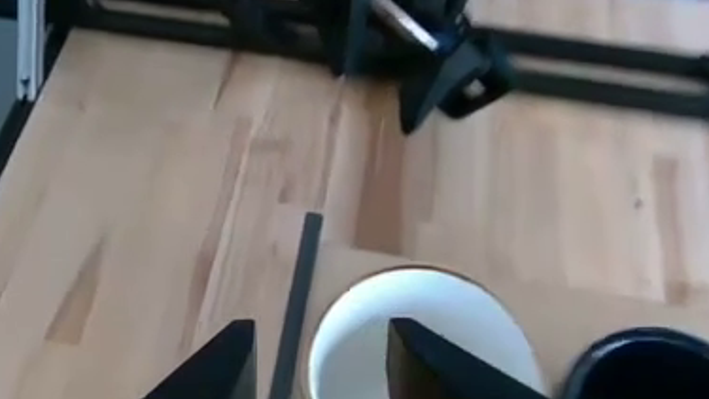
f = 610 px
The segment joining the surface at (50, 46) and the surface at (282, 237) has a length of 13.8 in.
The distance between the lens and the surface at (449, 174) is 24.3 in.
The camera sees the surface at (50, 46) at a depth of 25.6 in.
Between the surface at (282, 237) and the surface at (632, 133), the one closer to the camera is the surface at (282, 237).
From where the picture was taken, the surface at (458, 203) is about 23.7 in away.
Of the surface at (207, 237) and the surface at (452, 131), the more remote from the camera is the surface at (452, 131).
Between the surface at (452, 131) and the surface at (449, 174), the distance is 2.1 in.
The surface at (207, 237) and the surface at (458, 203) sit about 9.4 in from each other.
